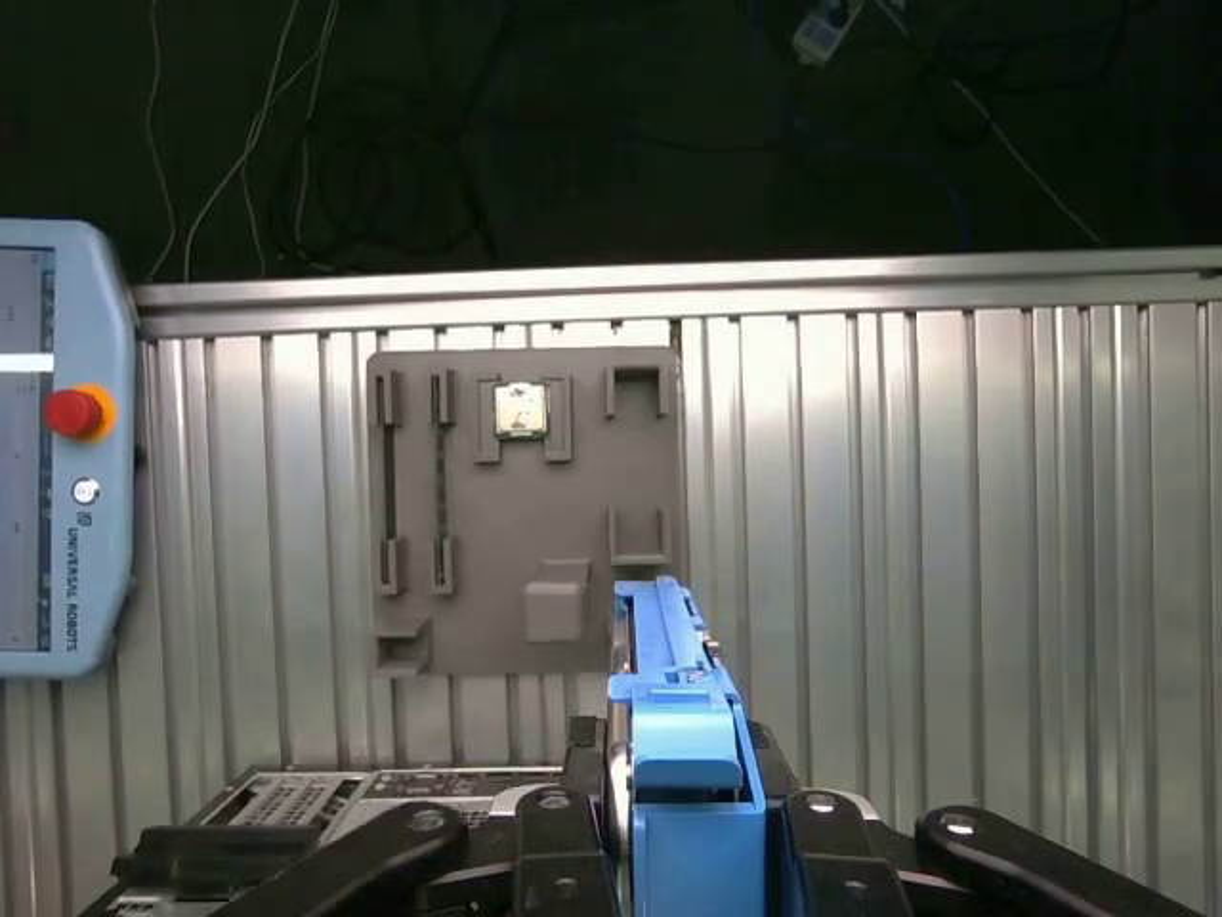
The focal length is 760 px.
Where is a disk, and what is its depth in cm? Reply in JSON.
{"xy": [669, 738], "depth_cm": 11.7}
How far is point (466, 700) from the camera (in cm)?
51.7
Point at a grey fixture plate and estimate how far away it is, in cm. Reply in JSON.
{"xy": [524, 505], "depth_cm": 50.6}
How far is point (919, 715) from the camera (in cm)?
51.5
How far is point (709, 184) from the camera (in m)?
1.33
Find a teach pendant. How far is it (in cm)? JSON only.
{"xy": [48, 459], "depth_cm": 48.1}
